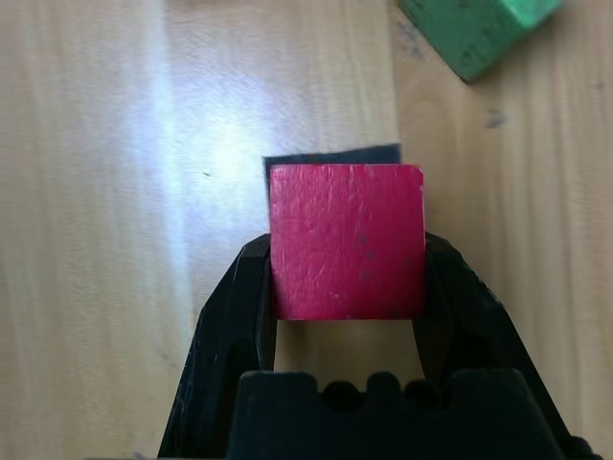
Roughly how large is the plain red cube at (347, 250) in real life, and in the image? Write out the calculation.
Physical span ≈ 4.2 cm
Edge pixels: (347, 165), (347, 318)
Apparent span = 318 − 165 = 153 px
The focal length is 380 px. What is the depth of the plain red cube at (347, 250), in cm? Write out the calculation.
Distance = focal length × physical span / apparent span = 380 × 4.2 / 153 = 10.4 cm
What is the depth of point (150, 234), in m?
0.141
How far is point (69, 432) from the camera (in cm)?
14.2
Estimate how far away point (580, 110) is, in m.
0.137
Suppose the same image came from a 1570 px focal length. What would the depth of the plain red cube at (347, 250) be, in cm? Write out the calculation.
Distance = focal length × physical span / apparent span = 1570 × 4.2 / 153 = 43.1 cm
